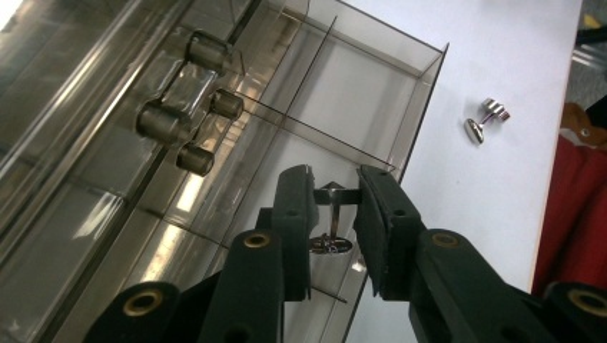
the spot at column 319, row 285 vs the spot at column 547, row 26 closest	the spot at column 319, row 285
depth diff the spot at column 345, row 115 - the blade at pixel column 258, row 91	no blade in view
distance from the spot at column 428, row 187 to the cufflink at pixel column 332, row 246	100 mm
